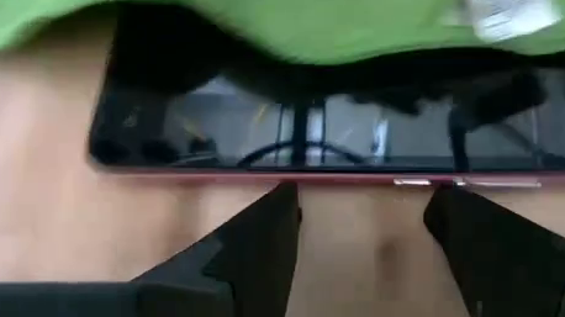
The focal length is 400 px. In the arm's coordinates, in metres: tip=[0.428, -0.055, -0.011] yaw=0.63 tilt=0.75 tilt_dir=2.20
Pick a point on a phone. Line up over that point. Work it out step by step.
Phone: pixel (359, 121)
Spot straight below the gripper: (374, 201)
Error right in the image ≈ -0.004 m
Error up in the image ≈ 0.020 m
Image right, in the arm's axes = (cos(yaw), sin(yaw)) = (cos(0.63), sin(0.63)) = (0.808, 0.589)
Image up, in the arm's axes = (-sin(yaw), cos(yaw)) = (-0.589, 0.808)
Move = error right × image right + error up × image up = -0.004 × (0.808, 0.589) + 0.020 × (-0.589, 0.808) = (-0.015, 0.014) m
New position = tip + move = (0.428, -0.055) + (-0.015, 0.014) = (0.413, -0.041) m
Distance to move = √((-0.015)² + 0.014²) = 0.021 m
Lined up already (within 0.02 m)? 0.021 ≥ 0.02, so no
